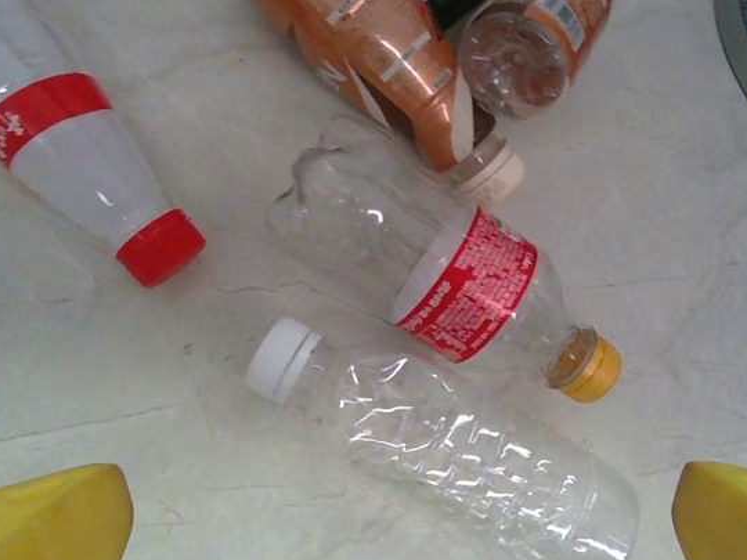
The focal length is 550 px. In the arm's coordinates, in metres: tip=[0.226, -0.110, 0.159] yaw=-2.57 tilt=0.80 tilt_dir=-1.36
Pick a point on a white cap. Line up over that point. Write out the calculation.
White cap: pixel (281, 358)
Where the gripper would land: (281, 465)
Error right in the picture ≈ -0.006 m
Error up in the picture ≈ 0.038 m
Picture right, in the arm's axes = (cos(yaw), sin(yaw)) = (cos(-2.57), sin(-2.57)) = (-0.841, -0.541)
Picture up, in the arm's axes = (-sin(yaw), cos(yaw)) = (0.541, -0.841)
Move = error right × picture right + error up × picture up = -0.006 × (-0.841, -0.541) + 0.038 × (0.541, -0.841) = (0.026, -0.029) m
Target = tip + move = (0.226, -0.110) + (0.026, -0.029) = (0.252, -0.139) m
Length of the move = √(0.026² + (-0.029)²) = 0.039 m
Lined up to begin with (within 0.02 m)? 0.039 ≥ 0.02, so no
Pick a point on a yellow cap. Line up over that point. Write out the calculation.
Yellow cap: pixel (596, 379)
Where the gripper would land: (281, 465)
Error right in the picture ≈ 0.123 m
Error up in the picture ≈ 0.034 m
Picture right, in the arm's axes = (cos(yaw), sin(yaw)) = (cos(-2.57), sin(-2.57)) = (-0.841, -0.541)
Picture up, in the arm's axes = (-sin(yaw), cos(yaw)) = (0.541, -0.841)
Move = error right × picture right + error up × picture up = 0.123 × (-0.841, -0.541) + 0.034 × (0.541, -0.841) = (-0.085, -0.095) m
Target = tip + move = (0.226, -0.110) + (-0.085, -0.095) = (0.141, -0.205) m
Length of the move = √((-0.085)² + (-0.095)²) = 0.127 m
Lined up to begin with (within 0.02 m)? 0.127 ≥ 0.02, so no
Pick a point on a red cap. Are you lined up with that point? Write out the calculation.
Red cap: pixel (170, 241)
Where the gripper would land: (281, 465)
Error right in the picture ≈ -0.049 m
Error up in the picture ≈ 0.080 m
Picture right, in the arm's axes = (cos(yaw), sin(yaw)) = (cos(-2.57), sin(-2.57)) = (-0.841, -0.541)
Picture up, in the arm's axes = (-sin(yaw), cos(yaw)) = (0.541, -0.841)
Move = error right × picture right + error up × picture up = -0.049 × (-0.841, -0.541) + 0.080 × (0.541, -0.841) = (0.084, -0.041) m
Target = tip + move = (0.226, -0.110) + (0.084, -0.041) = (0.310, -0.151) m
Length of the move = √(0.084² + (-0.041)²) = 0.093 m
Lined up (within 0.02 m)? 0.093 ≥ 0.02, so no
